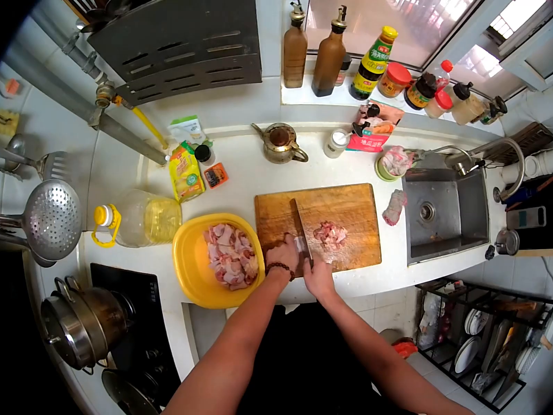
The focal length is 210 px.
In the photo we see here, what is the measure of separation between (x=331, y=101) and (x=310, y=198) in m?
0.309

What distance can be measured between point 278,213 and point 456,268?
0.825 meters

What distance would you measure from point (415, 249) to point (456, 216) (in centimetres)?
37.2

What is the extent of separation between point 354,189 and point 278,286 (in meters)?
0.393

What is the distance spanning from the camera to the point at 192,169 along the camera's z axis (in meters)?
0.670

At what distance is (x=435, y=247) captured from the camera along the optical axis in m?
0.840

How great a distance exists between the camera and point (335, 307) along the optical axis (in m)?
0.444

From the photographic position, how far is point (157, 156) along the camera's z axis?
2.119 ft

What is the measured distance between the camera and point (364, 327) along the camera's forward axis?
0.384m

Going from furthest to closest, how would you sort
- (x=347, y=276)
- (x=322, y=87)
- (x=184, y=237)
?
(x=347, y=276)
(x=184, y=237)
(x=322, y=87)

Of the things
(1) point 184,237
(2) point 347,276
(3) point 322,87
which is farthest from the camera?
(2) point 347,276

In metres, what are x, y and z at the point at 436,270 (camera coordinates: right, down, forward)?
(0.635, 0.259, 0.646)

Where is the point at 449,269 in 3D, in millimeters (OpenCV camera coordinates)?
(732, 277, 658)

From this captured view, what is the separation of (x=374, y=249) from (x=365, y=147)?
34.6 cm

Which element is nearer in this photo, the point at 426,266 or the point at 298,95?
the point at 298,95

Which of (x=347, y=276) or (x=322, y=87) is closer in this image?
(x=322, y=87)

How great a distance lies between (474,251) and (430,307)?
65.6 centimetres

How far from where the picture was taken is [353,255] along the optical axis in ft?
2.105

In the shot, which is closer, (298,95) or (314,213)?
(298,95)

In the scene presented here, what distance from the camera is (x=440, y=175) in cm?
81.6

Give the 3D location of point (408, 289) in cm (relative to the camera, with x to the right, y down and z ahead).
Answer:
(102.0, 65.8, 133.7)

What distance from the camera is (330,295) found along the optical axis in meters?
0.471

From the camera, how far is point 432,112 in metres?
0.519
